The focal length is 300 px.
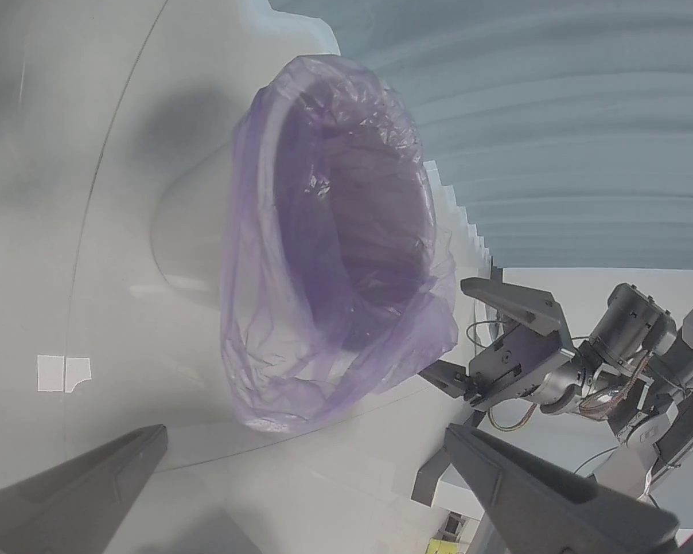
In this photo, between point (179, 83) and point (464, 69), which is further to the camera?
point (464, 69)

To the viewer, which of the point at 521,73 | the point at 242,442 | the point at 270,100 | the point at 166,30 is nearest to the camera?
the point at 270,100

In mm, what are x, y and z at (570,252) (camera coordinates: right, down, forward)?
(1227, -141, 1441)

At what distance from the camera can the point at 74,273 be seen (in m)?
0.226

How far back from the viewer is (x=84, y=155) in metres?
0.224

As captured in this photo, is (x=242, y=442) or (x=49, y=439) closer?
(x=49, y=439)

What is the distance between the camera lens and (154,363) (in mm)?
300

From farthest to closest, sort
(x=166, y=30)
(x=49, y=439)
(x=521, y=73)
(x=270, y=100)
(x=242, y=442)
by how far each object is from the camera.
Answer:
(x=521, y=73)
(x=242, y=442)
(x=166, y=30)
(x=49, y=439)
(x=270, y=100)

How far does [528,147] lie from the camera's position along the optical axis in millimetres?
729

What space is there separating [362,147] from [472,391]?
0.228 m

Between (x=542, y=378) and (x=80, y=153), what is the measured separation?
1.539 feet

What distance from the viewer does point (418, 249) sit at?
0.284 metres

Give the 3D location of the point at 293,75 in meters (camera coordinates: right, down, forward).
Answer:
(-0.026, -0.112, 0.143)

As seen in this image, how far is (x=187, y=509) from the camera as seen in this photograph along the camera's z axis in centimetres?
32.0

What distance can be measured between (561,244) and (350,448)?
56.29 inches

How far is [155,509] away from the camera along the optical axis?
0.279 meters

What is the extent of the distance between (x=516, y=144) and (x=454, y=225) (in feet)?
1.700

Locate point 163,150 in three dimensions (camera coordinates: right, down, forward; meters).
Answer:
(-0.216, -0.157, 0.301)

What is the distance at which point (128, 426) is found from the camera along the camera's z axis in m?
0.266

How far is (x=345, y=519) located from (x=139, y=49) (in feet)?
3.470

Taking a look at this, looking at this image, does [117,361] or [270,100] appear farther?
[117,361]

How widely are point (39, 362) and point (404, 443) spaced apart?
3.294 ft

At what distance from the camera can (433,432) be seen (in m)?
1.172
